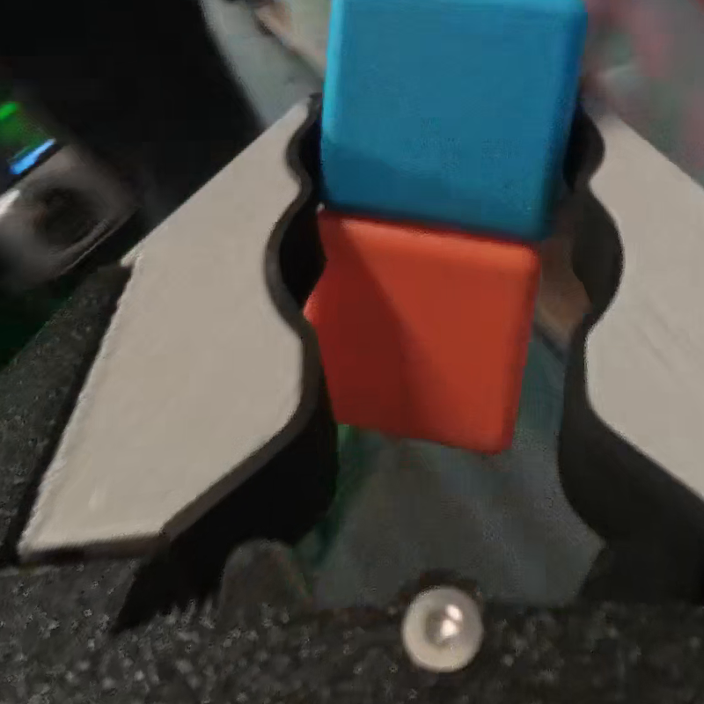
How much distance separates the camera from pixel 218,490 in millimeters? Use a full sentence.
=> From where the picture was taken, pixel 218,490 is about 72 millimeters away.
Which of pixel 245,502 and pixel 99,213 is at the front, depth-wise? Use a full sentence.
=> Of pixel 245,502 and pixel 99,213, the one in front from the camera's view is pixel 245,502.
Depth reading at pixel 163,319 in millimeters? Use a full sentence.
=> Measured from the camera, pixel 163,319 is 88 millimeters away.
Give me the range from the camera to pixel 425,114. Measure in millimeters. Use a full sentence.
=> Pixel 425,114 is at a depth of 109 millimeters.
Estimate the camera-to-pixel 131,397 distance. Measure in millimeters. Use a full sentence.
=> In this image, the depth of pixel 131,397 is roughly 81 millimeters.
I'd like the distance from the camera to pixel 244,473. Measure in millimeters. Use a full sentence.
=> The distance between the lens and pixel 244,473 is 73 millimeters.
